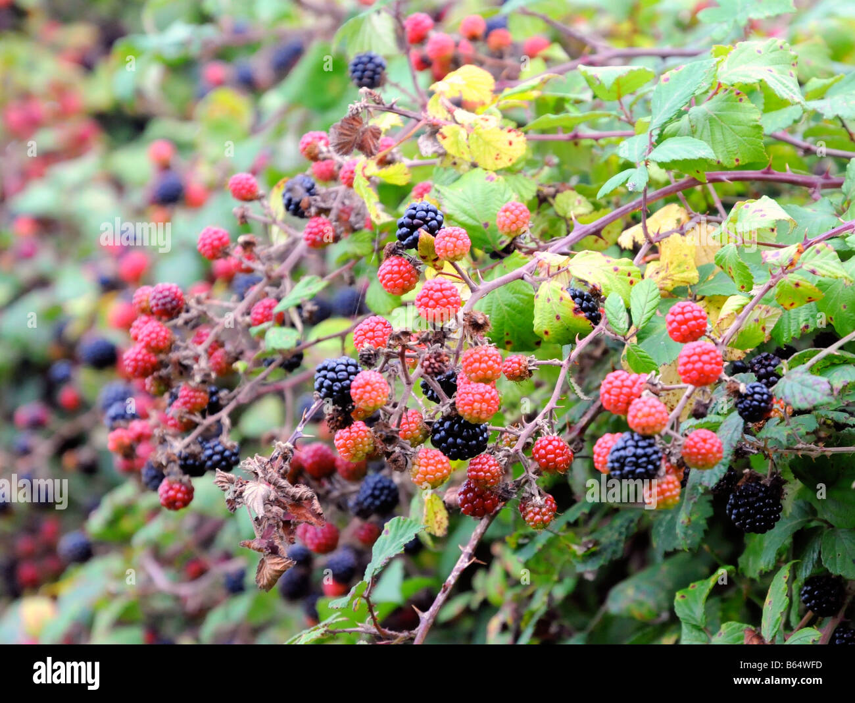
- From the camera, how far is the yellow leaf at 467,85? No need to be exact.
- about 42 cm
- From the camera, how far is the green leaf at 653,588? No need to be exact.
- about 45 cm
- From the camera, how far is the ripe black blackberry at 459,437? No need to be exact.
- about 35 cm
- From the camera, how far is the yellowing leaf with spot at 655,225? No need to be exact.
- about 40 cm
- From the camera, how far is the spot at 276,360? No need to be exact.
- about 43 cm
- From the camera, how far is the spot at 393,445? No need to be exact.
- about 36 cm
